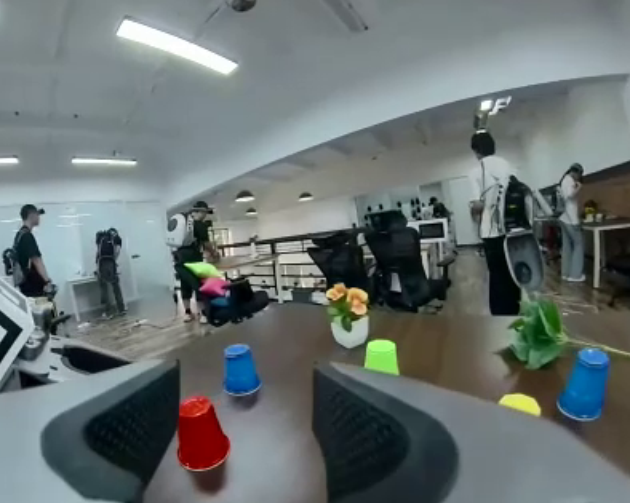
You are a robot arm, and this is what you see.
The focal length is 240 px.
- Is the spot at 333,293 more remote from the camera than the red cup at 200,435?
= yes
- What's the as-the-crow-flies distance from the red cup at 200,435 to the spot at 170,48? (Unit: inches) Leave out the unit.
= 102.5
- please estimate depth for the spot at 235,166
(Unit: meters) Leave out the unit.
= 3.777
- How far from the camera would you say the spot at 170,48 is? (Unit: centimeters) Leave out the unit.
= 147.0
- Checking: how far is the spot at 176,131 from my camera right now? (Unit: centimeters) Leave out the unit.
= 404.9
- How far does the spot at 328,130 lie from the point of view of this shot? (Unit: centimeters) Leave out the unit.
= 291.8
